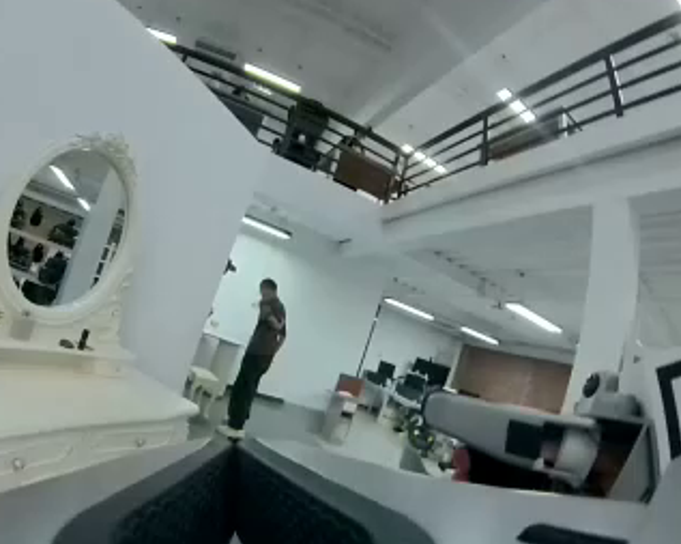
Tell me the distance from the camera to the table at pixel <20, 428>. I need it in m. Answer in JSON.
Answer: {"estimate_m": 0.42}
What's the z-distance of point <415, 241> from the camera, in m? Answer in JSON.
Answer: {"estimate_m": 3.56}
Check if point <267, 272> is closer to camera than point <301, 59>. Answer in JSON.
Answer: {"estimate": true}
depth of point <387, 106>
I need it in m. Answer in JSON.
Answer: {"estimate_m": 5.05}
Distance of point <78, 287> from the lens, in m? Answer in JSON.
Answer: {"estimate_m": 0.92}
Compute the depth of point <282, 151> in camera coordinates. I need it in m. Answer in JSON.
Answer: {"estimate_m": 3.61}
